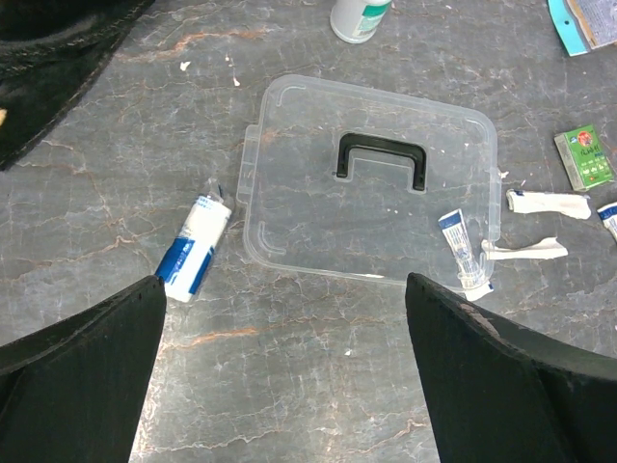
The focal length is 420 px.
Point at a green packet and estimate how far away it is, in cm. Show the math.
Pixel: (581, 153)
Edges: (572, 130), (594, 185)
Span in pixels = sqrt((594 - 572)**2 + (185 - 130)**2) = 59 px
Real span ~ 5.6 cm
Depth = focal length * real span / span in pixels = 420 * 5.6 / 59 = 39.9 cm
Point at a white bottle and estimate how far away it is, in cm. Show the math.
Pixel: (355, 31)
Edges: (330, 21), (379, 21)
Span in pixels = 379 - 330 = 49 px
Real span ~ 4.6 cm
Depth = focal length * real span / span in pixels = 420 * 4.6 / 49 = 39.4 cm
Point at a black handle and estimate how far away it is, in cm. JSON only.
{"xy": [355, 140], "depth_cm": 35.5}
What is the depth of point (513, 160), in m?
0.406
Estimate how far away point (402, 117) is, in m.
0.393
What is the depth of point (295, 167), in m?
0.370
